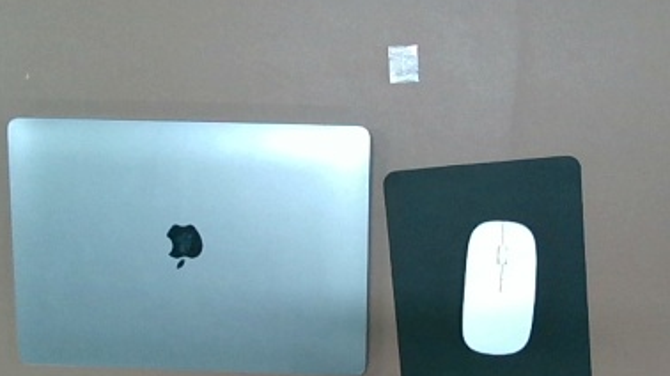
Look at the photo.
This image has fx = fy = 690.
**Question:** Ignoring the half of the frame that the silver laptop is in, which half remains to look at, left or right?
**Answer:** right

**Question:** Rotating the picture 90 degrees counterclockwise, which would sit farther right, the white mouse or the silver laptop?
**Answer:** the white mouse

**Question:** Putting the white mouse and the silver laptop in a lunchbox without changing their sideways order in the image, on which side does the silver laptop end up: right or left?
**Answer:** left

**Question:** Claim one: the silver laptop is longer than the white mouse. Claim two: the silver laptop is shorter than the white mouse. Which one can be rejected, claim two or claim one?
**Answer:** claim two

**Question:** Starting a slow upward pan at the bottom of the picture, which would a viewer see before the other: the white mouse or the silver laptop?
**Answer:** the white mouse

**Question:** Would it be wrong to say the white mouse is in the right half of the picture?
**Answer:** no

